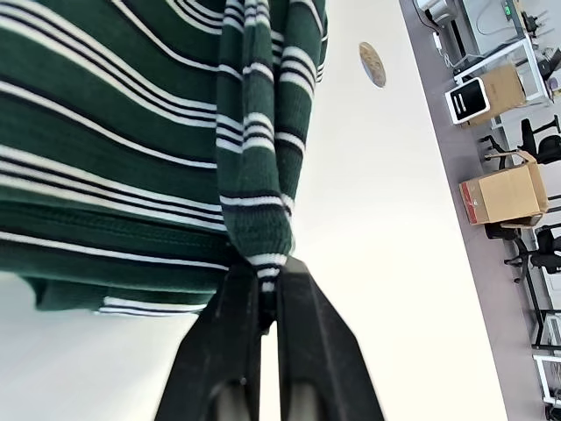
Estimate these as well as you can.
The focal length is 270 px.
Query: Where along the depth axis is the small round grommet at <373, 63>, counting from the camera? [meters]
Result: ~0.296 meters.
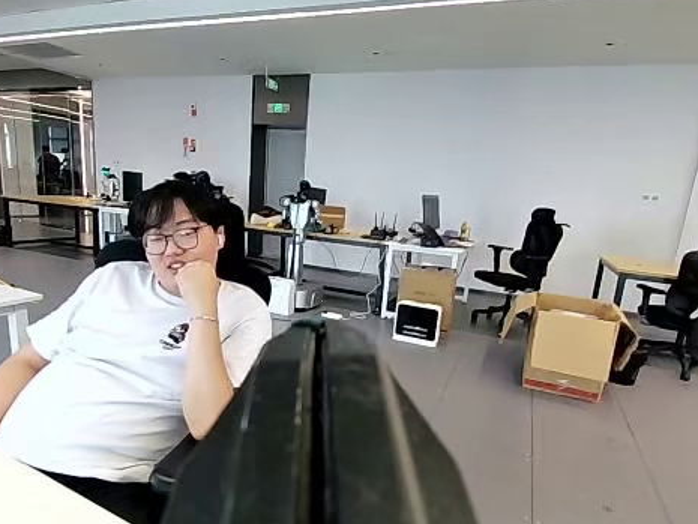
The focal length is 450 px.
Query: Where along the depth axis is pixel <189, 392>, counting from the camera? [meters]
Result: ~0.788 meters.
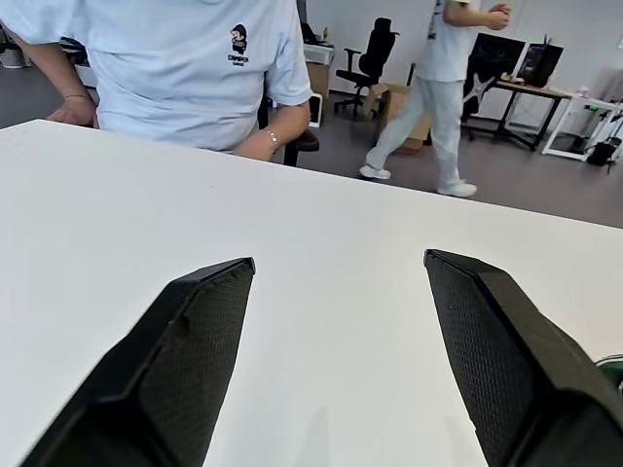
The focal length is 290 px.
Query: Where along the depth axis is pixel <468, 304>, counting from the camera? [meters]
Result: ~0.070 meters.
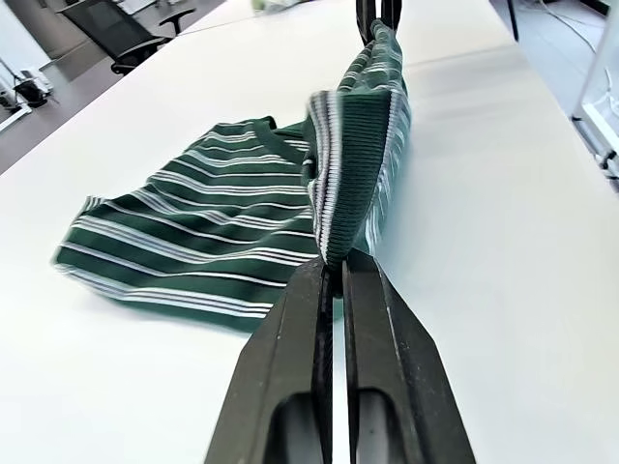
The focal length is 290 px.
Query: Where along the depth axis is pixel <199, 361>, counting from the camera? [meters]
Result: ~0.176 meters.
